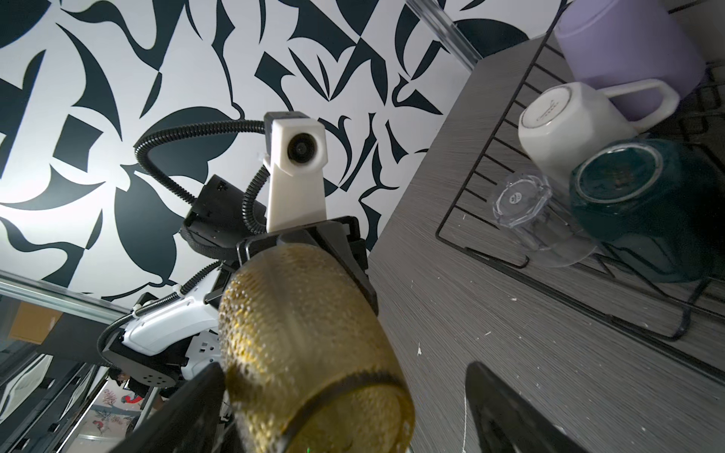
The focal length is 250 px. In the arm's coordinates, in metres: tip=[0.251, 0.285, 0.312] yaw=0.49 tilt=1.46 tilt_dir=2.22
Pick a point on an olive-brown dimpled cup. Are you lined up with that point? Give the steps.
Olive-brown dimpled cup: at (318, 389)
Going straight down, the gripper lands: below the picture
Offset right in the picture ≈ 0.009 m
Offset up in the picture ≈ -0.013 m (as if seen from straight overhead; perspective puts the point's pixel above the landing spot)
Picture right, in the arm's axes = (cos(yaw), sin(yaw)) = (cos(0.49), sin(0.49)) = (0.882, 0.471)
Picture up, in the arm's axes = (-sin(yaw), cos(yaw)) = (-0.471, 0.882)
Move = offset right · picture right + offset up · picture up = 0.009 · (0.882, 0.471) + (-0.013) · (-0.471, 0.882) = (0.014, -0.007) m
New position = tip + move = (0.251, 0.285) + (0.014, -0.007) = (0.265, 0.278) m
Length of the move = √(0.014² + (-0.007)²) = 0.016 m
Lined up (within 0.02 m)? 0.016 < 0.02, so yes
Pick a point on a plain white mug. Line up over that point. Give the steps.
Plain white mug: at (570, 123)
Going straight down, the gripper lands: below the picture
Offset right in the picture ≈ 0.141 m
Offset up in the picture ≈ 0.203 m
Picture right, in the arm's axes = (cos(yaw), sin(yaw)) = (cos(0.49), sin(0.49)) = (0.882, 0.471)
Picture up, in the arm's axes = (-sin(yaw), cos(yaw)) = (-0.471, 0.882)
Move = offset right · picture right + offset up · picture up = 0.141 · (0.882, 0.471) + 0.203 · (-0.471, 0.882) = (0.029, 0.245) m
New position = tip + move = (0.251, 0.285) + (0.029, 0.245) = (0.280, 0.530) m
Length of the move = √(0.029² + 0.245²) = 0.247 m
Lined up before moving (within 0.02 m)? 0.247 ≥ 0.02, so no
